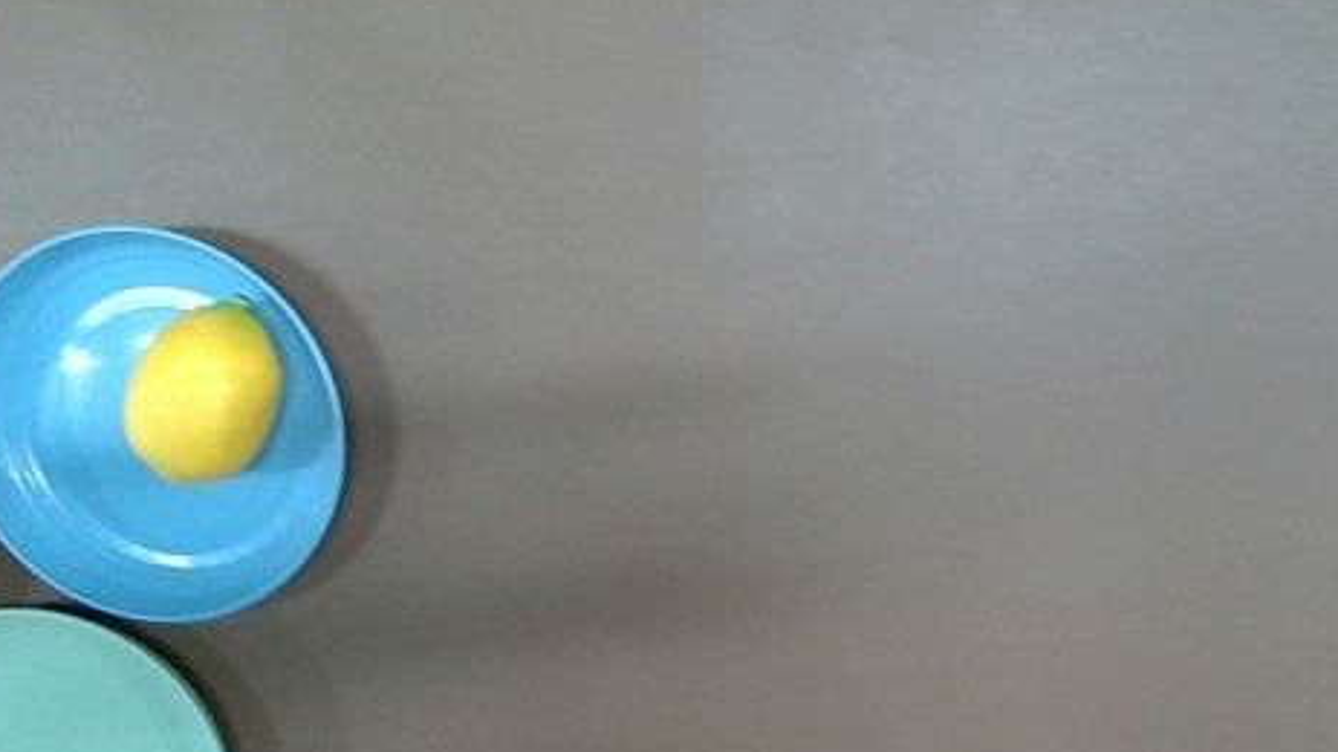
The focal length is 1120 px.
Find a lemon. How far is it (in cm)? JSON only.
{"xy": [203, 386], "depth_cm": 51.6}
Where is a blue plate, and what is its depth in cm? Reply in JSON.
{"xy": [59, 516], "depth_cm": 57.8}
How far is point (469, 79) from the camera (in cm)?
53.9
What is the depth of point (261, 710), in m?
0.61
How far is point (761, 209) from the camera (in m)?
0.55
